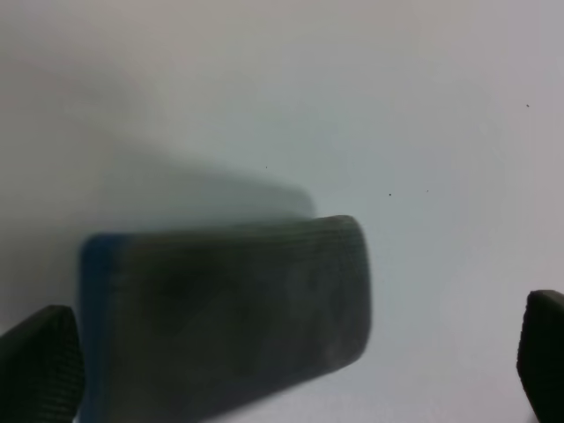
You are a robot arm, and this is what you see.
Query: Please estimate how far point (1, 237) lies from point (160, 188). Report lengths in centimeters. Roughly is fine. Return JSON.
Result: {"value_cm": 5}
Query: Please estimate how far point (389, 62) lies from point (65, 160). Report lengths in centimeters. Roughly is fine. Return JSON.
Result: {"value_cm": 14}
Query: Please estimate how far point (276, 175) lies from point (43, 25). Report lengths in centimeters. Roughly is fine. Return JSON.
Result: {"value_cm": 9}
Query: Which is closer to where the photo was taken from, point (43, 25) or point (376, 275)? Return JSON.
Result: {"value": "point (43, 25)"}
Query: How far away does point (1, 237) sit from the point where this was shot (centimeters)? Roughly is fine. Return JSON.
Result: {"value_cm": 16}
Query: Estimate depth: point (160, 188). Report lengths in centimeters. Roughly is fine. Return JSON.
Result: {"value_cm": 18}
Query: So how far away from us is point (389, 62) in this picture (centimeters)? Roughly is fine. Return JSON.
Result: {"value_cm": 23}
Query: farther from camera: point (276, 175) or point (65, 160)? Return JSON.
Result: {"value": "point (276, 175)"}
